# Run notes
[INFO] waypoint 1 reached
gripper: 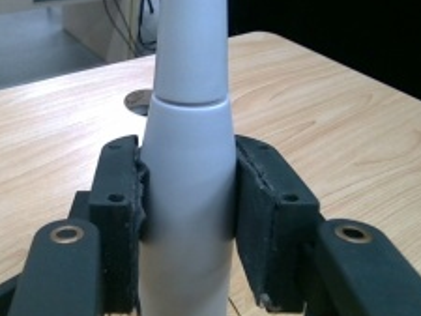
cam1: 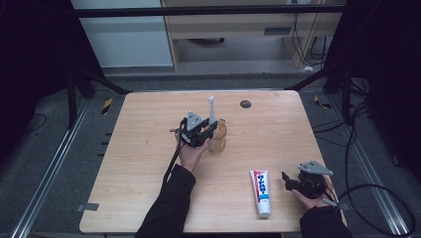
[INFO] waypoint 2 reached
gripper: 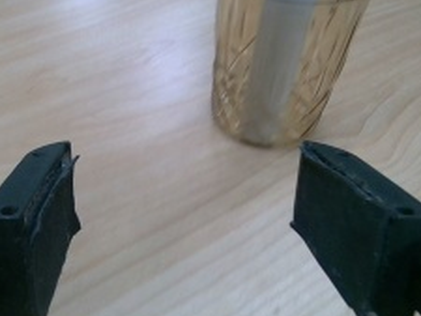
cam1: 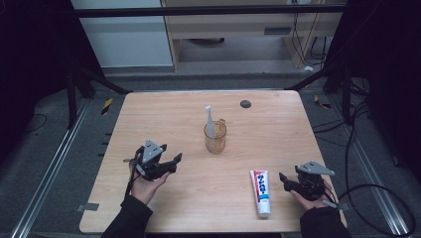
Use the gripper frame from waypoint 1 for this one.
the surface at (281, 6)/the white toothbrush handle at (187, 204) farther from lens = the surface at (281, 6)
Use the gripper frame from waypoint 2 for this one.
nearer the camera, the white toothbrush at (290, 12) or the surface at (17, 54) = the white toothbrush at (290, 12)
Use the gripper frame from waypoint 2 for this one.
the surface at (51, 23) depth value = 13.8 inches
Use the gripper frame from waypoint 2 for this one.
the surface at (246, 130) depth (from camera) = 10.3 inches
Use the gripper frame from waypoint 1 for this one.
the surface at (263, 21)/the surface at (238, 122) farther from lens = the surface at (263, 21)
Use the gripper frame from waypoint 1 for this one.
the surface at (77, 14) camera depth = 66.4 inches
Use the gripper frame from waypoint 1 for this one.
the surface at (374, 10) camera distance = 41.0 inches
